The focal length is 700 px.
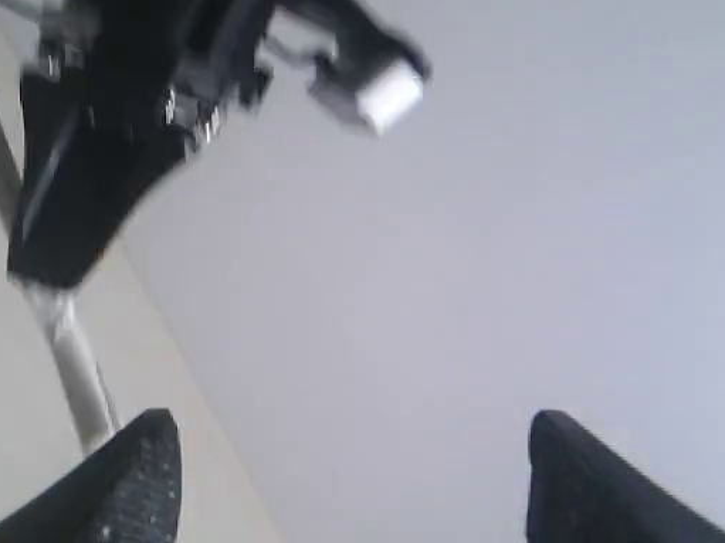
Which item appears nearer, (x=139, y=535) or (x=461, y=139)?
(x=139, y=535)

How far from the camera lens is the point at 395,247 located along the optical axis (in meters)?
0.650

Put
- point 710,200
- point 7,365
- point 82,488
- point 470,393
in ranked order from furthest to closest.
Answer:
point 470,393, point 710,200, point 7,365, point 82,488

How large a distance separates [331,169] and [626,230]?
26.7 centimetres

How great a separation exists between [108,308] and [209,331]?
0.114 meters

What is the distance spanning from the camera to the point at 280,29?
0.653m

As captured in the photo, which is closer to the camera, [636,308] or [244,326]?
[636,308]

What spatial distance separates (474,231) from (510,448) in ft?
0.665

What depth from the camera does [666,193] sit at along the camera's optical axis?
1.932 ft

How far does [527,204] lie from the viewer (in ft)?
2.026

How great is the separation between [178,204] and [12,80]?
7.49 inches

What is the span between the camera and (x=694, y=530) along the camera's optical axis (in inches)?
3.24

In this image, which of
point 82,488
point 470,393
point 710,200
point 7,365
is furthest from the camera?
point 470,393

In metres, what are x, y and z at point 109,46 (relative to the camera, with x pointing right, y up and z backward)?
(-0.083, 0.074, -0.230)

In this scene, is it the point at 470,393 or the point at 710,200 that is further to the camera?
the point at 470,393

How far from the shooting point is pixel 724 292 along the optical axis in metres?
0.589

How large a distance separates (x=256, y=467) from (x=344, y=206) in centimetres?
27.9

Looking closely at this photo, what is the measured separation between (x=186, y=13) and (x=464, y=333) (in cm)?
46.6

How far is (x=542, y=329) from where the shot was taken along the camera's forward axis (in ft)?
2.060

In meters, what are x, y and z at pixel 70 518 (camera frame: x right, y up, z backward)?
(-0.034, -0.029, -0.081)

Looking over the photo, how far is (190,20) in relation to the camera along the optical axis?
0.228 meters

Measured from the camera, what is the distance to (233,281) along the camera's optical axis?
689 millimetres

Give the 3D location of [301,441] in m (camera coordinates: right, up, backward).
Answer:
(-0.060, -0.169, -0.694)
